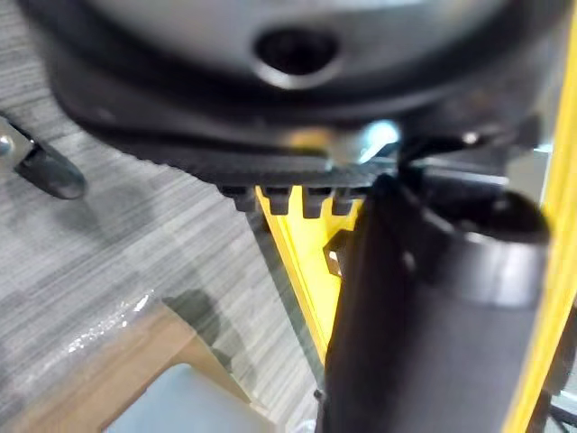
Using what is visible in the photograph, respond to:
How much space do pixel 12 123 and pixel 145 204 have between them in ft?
0.879

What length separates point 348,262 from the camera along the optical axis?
67 millimetres

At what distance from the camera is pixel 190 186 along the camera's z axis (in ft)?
2.391

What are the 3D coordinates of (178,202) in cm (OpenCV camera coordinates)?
(-32.5, -7.7, 71.5)

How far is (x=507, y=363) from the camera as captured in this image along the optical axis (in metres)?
0.045

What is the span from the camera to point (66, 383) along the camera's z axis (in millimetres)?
557

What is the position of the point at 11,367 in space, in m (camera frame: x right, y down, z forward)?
(-0.602, 0.282, 0.538)

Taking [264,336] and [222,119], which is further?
[264,336]

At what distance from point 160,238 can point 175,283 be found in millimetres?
143

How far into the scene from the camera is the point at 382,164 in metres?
0.065

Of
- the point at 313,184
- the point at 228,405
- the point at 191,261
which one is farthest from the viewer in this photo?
the point at 191,261

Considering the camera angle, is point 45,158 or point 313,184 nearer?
point 313,184

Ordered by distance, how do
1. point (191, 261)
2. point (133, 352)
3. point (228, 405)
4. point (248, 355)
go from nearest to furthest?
point (228, 405)
point (133, 352)
point (191, 261)
point (248, 355)

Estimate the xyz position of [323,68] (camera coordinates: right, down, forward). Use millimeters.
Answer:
(4, -27, 44)

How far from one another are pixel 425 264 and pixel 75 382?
0.771 metres

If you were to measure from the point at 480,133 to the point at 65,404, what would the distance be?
782 mm

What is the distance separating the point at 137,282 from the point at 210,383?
35.9 cm

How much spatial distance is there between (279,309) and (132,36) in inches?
46.99

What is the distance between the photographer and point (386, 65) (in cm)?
4.2

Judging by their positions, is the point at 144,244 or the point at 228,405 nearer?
the point at 228,405

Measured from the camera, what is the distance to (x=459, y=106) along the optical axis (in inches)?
1.80

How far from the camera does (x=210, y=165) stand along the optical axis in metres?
0.062

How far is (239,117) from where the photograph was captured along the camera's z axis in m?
0.048
